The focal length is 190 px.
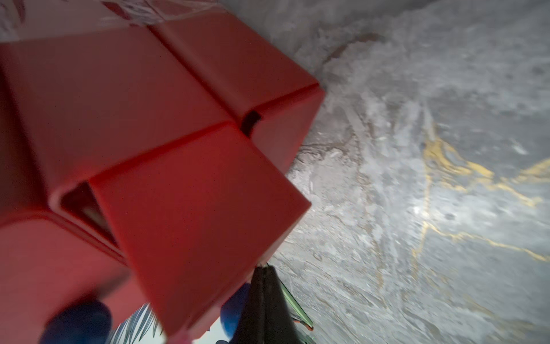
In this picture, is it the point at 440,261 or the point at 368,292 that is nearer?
the point at 440,261

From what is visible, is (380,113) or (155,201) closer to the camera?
(155,201)

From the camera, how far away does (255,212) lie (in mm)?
73

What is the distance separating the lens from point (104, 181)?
0.208ft

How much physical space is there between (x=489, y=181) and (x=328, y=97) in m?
0.096

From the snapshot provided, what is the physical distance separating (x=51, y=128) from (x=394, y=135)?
0.163 m

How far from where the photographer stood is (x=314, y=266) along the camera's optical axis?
256 mm

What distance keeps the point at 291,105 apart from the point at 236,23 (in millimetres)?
92

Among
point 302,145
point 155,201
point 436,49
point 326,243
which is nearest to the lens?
point 155,201

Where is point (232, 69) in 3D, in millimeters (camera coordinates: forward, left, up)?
(111, 20, 53)

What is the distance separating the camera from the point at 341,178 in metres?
0.163

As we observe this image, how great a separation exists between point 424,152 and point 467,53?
0.155ft

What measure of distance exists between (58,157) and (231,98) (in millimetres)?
68

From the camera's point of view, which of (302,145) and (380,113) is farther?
(302,145)

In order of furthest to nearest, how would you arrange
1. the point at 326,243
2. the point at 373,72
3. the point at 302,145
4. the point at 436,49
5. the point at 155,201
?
the point at 326,243 → the point at 302,145 → the point at 373,72 → the point at 436,49 → the point at 155,201

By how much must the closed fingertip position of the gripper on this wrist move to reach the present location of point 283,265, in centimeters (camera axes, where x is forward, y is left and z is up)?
(23.4, -2.9, -10.4)

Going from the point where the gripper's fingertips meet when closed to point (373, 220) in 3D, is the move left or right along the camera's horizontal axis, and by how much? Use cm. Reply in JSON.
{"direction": "right", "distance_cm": 8.7}

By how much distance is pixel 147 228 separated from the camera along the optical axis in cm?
6.1

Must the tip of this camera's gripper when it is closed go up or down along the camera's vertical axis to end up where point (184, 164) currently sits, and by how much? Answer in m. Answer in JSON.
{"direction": "up", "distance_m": 0.052}

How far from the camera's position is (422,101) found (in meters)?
0.102

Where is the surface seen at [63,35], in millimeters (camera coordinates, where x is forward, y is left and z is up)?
(95, 101, 61)

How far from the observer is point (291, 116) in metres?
0.116

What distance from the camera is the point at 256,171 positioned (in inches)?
3.24

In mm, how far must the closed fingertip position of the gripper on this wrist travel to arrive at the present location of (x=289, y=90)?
96

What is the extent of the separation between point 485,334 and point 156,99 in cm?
24.1

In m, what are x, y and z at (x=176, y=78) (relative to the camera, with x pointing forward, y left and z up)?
(0.098, 0.046, 0.043)

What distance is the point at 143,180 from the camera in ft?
0.221
